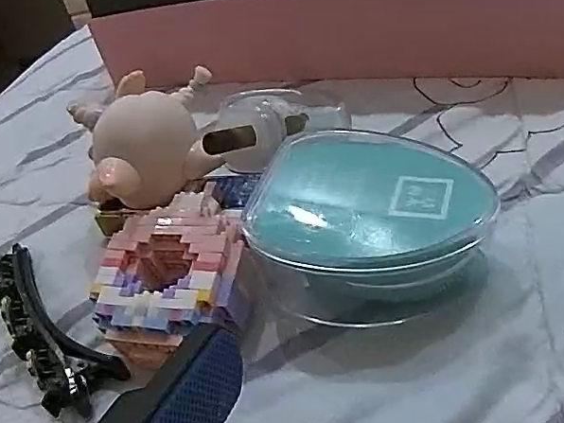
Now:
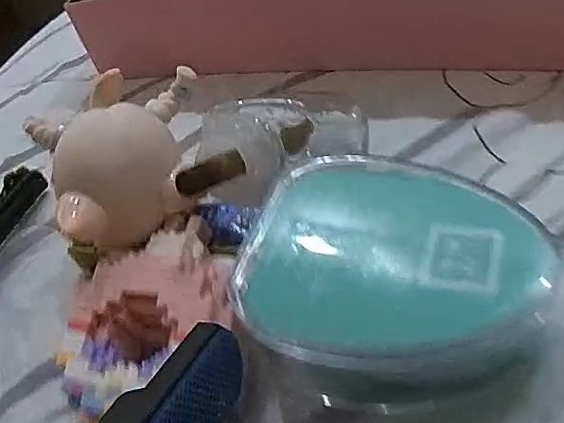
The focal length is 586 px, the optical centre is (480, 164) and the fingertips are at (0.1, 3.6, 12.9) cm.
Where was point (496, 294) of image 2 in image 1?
[447, 220]
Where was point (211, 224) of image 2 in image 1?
[223, 190]
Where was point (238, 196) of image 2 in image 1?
[247, 163]
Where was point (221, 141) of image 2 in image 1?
[237, 118]
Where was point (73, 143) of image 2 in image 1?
[112, 119]
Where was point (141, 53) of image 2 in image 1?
[153, 65]
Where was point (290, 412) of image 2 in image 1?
[285, 329]
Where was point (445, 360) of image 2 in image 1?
[407, 269]
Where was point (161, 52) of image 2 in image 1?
[170, 65]
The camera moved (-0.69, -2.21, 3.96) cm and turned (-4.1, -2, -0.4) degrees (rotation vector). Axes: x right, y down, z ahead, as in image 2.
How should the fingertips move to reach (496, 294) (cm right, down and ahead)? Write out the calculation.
Match in image 1: (447, 220)
Lens distortion: small
Corrected for the turn = (447, 220) rotated by (4.1, 2, 0.4) degrees = (467, 178)
Parallax in y = 178 − 294 = -116 px
Pixels from centre = 178 − 164 = 14 px
Depth = (focal length × move down − pixels from centre × move ahead) / parallax = (586 × (-2.21) − 14 × 3.96) / (-116) = (-1295.06 − 55.44) / (-116) = -1350.5 / (-116) = 11.6 cm
Right of the camera = (x − centre x) × depth / focal length = (496 − 480) × 11.6 / 586 = 0.3 cm
Down from the camera = (y − centre y) × depth / focal length = (294 − 164) × 11.6 / 586 = 2.6 cm
Offset = (right, down, depth) − fingertips = (0.3, 2.6, 11.6) − (0.1, 3.6, 12.9) = (0.2, -1.0, -1.3) cm
Would the fingertips close on that exact spot? maybe
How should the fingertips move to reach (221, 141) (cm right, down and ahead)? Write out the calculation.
Match in image 1: (237, 118)
Lens distortion: large, but it has little effect on this depth
Corrected for the turn = (237, 118) rotated by (4.1, 2, 0.4) degrees = (259, 75)
Parallax in y = 75 − 141 = -66 px
Pixels from centre = 75 − 164 = -89 px
Depth = (focal length × move down − pixels from centre × move ahead) / parallax = (586 × (-2.21) − (-89) × 3.96) / (-66) = (-1295.06 − (-352.44)) / (-66) = -942.62 / (-66) = 14.3 cm
Right of the camera ≈ -6.8 cm
Down from the camera ≈ -0.6 cm
Offset = (right, down, depth) − fingertips = (-6.8, -0.6, 14.3) − (0.1, 3.6, 12.9) = (-6.9, -4.2, 1.4) cm
Would the fingertips close on that exact spot? no
